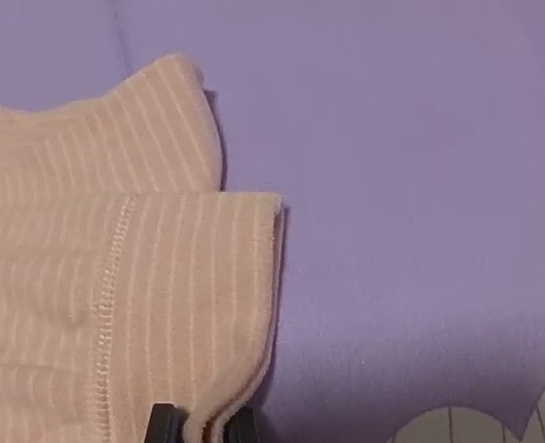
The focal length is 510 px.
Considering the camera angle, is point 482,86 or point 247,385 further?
point 482,86

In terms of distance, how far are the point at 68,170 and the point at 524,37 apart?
17.7 cm

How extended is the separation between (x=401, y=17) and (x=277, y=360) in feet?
0.479

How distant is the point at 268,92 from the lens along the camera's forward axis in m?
0.181

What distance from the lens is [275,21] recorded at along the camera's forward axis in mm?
207

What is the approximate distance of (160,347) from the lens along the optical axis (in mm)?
115

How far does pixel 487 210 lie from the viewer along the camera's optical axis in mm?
132

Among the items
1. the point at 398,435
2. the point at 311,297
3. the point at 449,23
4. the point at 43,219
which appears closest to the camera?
the point at 398,435

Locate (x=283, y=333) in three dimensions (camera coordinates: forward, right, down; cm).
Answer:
(12.4, 0.3, 2.8)

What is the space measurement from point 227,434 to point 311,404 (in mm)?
22

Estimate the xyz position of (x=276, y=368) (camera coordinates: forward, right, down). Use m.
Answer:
(0.118, 0.001, 0.035)

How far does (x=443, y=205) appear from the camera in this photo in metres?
0.137

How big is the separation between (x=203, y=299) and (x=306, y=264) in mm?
29

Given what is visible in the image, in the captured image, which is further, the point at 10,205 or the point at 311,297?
the point at 10,205

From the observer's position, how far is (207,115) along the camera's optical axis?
6.43 inches

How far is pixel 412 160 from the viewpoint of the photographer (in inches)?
5.83

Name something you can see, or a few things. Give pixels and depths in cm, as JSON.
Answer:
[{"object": "blanket", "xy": [499, 143], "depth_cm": 14.5}]

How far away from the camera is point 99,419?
0.105 metres
